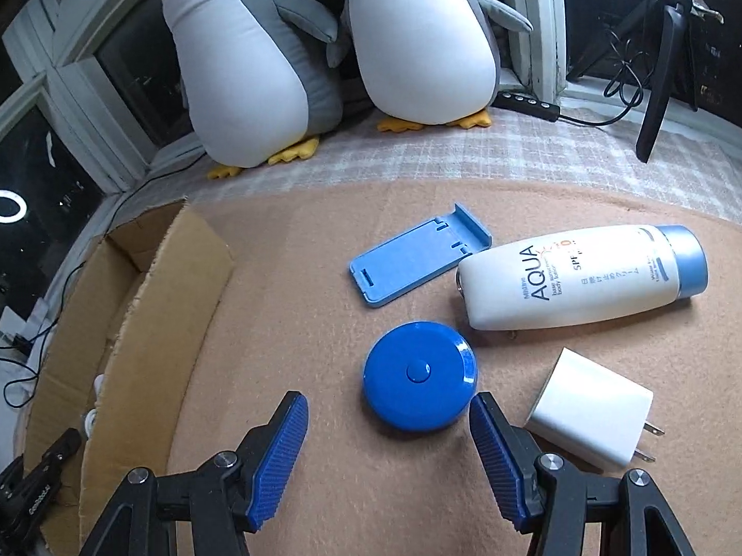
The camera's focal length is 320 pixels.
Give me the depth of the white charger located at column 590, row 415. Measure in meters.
Looks like 0.097 meters.
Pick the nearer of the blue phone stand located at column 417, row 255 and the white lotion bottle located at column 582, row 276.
Should be the white lotion bottle.
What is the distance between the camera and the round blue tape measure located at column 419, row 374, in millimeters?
Somewhere near 132 millimeters.
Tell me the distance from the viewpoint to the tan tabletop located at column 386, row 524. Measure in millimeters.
115 millimeters.
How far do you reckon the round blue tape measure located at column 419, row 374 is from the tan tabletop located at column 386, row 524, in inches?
Estimated: 2.7 inches.
